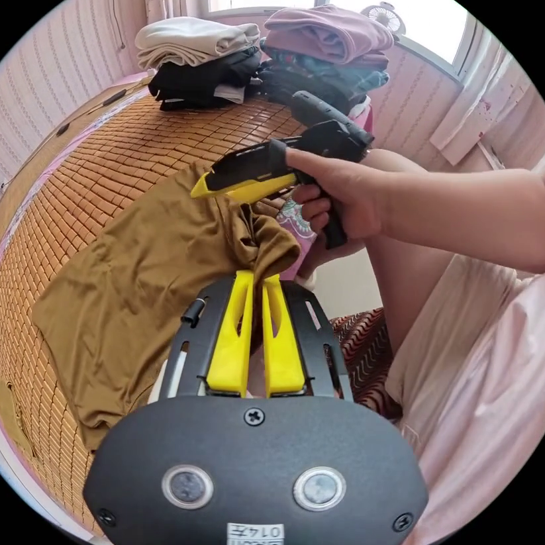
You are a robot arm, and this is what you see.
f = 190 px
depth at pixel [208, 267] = 10.2 in
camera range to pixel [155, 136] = 15.2 in
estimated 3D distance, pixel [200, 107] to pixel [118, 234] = 20.0 in
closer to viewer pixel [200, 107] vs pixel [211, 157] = pixel [211, 157]
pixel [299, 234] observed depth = 13.1 in
